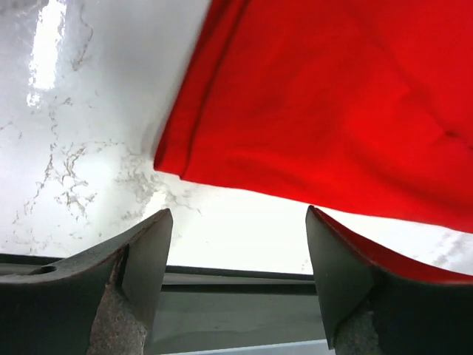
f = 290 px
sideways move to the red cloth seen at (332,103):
0.06 metres right.
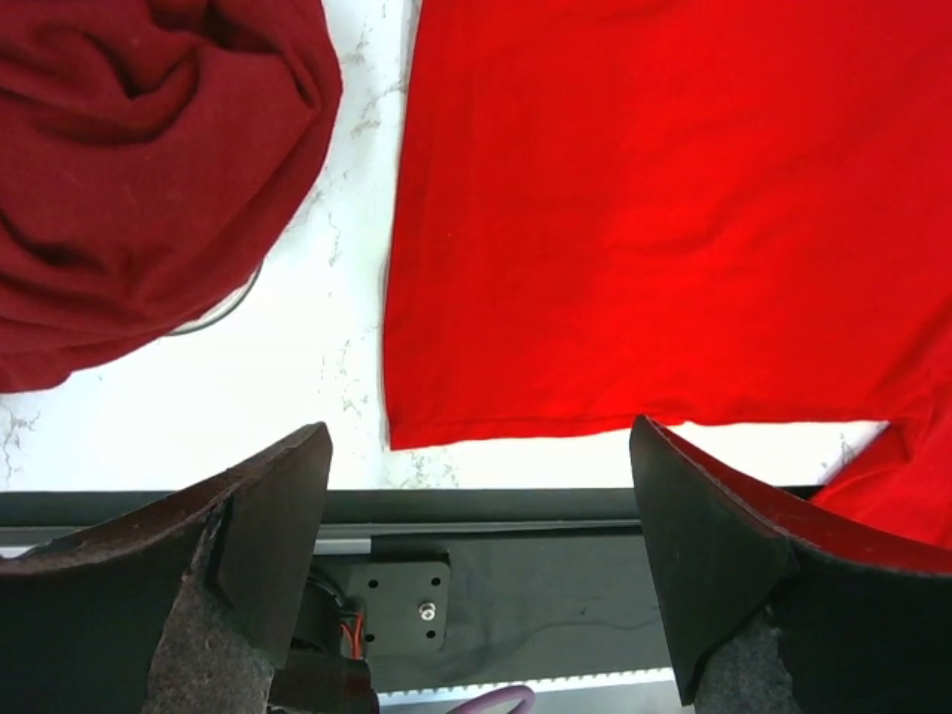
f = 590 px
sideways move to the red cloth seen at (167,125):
0.09 metres left.
